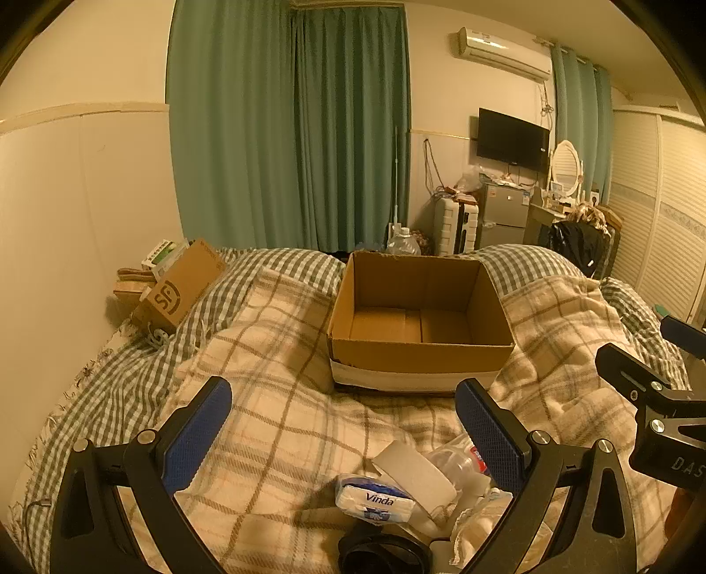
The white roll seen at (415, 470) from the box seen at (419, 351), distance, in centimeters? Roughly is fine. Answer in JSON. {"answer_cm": 13}
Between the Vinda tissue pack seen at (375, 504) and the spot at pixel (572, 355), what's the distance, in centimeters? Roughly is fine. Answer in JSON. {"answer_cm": 32}
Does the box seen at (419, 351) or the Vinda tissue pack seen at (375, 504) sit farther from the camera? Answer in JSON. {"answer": "box"}
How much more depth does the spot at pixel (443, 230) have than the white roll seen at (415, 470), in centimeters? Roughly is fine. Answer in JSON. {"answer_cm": 164}
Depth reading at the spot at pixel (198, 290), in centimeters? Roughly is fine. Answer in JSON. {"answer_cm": 48}
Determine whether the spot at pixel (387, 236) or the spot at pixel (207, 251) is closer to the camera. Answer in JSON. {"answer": "spot at pixel (207, 251)"}
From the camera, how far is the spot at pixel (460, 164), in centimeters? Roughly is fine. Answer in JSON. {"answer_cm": 190}
